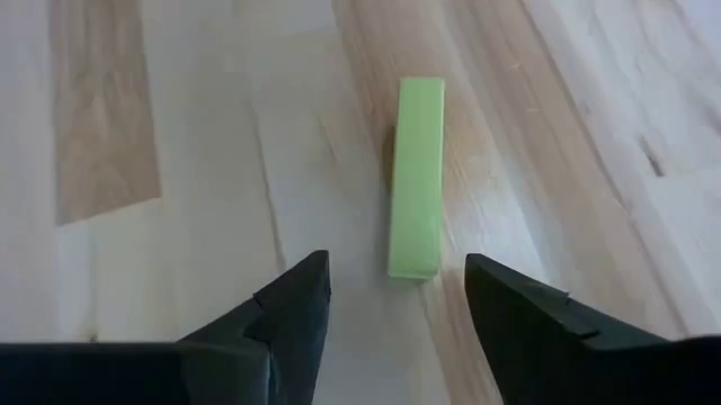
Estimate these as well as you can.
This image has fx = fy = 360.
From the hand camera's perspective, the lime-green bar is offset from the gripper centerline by 17 millimeters up.
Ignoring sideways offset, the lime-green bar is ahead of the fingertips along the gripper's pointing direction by 6 millimeters.
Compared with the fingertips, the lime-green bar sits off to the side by 5 millimeters to the right.
